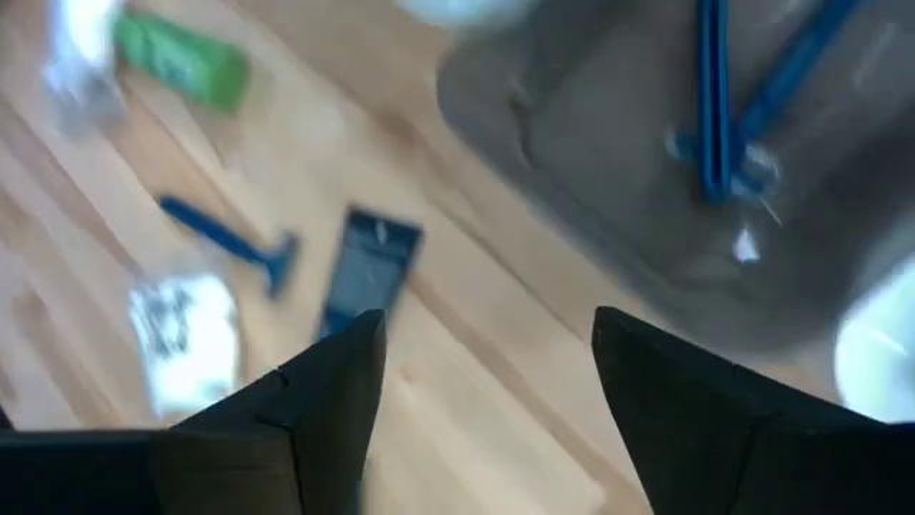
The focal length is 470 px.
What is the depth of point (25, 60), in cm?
36.5
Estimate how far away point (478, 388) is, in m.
0.236
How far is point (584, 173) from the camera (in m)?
0.216
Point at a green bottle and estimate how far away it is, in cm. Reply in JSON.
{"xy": [192, 62], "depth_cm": 27.0}
